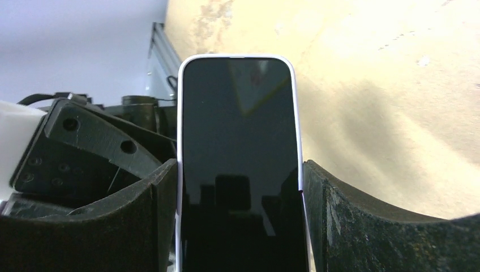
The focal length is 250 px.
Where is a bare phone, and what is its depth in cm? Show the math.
Pixel: (240, 226)
Endpoints: (178, 163), (302, 162)
Span in the image = √((302 − 178)² + (163 − 162)²) = 124 px
Real span ≈ 7.1 cm
Distance = focal length × real span / span in the image = 250 × 7.1 / 124 = 14.3 cm
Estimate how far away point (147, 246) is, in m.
0.093
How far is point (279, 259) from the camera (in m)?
0.137
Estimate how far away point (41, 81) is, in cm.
54.8
